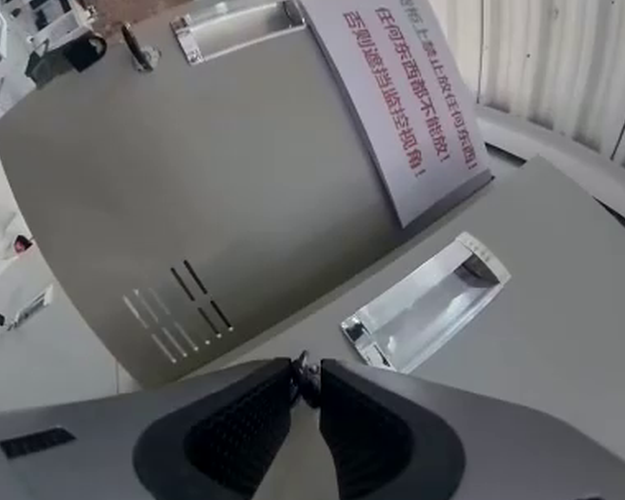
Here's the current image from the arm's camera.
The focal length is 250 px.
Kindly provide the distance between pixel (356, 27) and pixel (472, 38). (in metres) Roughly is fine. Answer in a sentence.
My estimate is 1.35 m.

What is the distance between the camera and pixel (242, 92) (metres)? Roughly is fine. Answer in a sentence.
Pixel (242, 92) sits about 0.15 m away.

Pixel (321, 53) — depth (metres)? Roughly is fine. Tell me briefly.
Close to 0.16 m.

